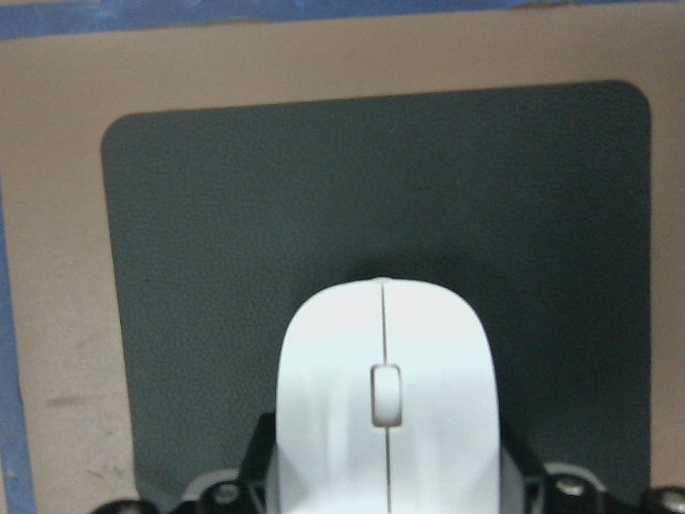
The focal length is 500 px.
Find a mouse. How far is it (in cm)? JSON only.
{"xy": [389, 412], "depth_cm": 12.9}
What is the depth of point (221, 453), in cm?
16.1
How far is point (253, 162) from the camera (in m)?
0.15
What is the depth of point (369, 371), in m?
0.13
